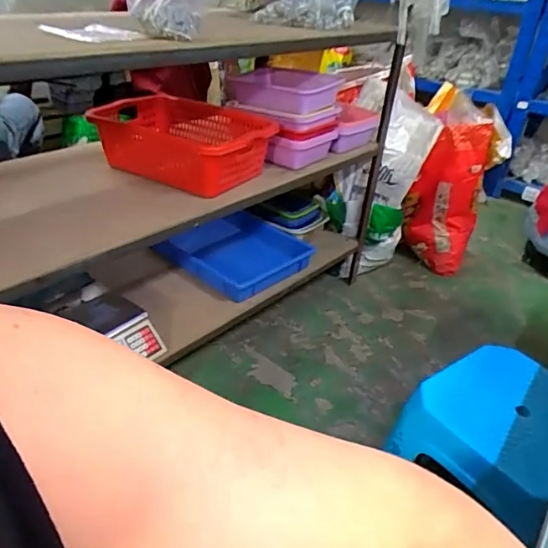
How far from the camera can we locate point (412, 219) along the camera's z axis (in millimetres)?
2103

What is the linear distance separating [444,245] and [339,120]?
2.923 feet

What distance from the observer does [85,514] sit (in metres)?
0.145

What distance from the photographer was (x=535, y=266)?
2.175m

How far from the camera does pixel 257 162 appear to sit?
126.9 centimetres

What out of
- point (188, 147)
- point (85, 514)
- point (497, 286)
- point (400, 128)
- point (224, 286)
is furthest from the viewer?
point (497, 286)

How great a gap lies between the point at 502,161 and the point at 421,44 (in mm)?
1351

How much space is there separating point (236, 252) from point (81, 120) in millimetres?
745

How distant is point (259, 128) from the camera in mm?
1201

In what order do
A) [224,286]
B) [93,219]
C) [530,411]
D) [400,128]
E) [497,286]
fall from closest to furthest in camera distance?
1. [530,411]
2. [93,219]
3. [224,286]
4. [400,128]
5. [497,286]

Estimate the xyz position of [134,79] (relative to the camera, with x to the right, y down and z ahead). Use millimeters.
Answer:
(-523, -730, 1815)

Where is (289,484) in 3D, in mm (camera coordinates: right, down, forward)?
(6, 77, 176)

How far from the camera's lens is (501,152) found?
262.0 centimetres

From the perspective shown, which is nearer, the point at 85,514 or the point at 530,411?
the point at 85,514

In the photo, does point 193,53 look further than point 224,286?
No

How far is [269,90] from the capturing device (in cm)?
132.5

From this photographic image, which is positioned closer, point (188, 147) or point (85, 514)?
point (85, 514)

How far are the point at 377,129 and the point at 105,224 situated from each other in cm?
88.0

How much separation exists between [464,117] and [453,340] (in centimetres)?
87.9

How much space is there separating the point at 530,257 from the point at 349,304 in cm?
94.5

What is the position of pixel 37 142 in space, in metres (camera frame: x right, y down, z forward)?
(-0.831, -0.460, 1.700)

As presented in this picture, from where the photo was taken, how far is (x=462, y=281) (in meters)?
1.984

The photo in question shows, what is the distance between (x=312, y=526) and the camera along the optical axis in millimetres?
172
